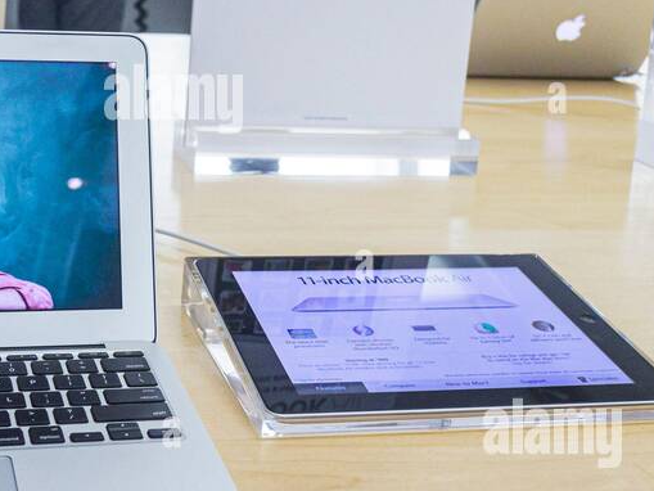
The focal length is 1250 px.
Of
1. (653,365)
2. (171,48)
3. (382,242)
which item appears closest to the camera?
(653,365)

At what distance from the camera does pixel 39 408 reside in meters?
0.76

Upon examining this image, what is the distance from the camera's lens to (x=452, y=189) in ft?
4.83

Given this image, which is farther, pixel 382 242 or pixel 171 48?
pixel 171 48

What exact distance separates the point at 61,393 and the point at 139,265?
0.12 m

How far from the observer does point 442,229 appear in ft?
4.29

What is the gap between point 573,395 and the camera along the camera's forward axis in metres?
0.89

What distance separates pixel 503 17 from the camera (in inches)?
82.3

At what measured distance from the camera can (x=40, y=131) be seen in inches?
33.9

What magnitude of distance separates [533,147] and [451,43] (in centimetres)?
21

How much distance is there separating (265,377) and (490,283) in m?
0.27

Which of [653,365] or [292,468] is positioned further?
[653,365]

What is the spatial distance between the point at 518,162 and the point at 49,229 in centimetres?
89

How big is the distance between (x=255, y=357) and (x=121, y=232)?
0.43 ft

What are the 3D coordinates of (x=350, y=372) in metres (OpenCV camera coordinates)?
(0.01, 0.09, 0.89)

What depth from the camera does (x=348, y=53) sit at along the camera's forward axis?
1544mm

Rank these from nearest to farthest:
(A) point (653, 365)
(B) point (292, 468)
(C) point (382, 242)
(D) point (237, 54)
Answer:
(B) point (292, 468) → (A) point (653, 365) → (C) point (382, 242) → (D) point (237, 54)

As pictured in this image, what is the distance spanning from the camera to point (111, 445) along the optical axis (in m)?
0.74

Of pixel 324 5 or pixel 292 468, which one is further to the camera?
pixel 324 5

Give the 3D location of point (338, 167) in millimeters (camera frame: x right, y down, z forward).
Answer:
(13, -92, 1481)

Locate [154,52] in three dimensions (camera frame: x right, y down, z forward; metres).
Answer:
(-0.29, -0.33, 2.09)

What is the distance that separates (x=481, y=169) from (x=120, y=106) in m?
0.77

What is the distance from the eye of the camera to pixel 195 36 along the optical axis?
4.87 feet
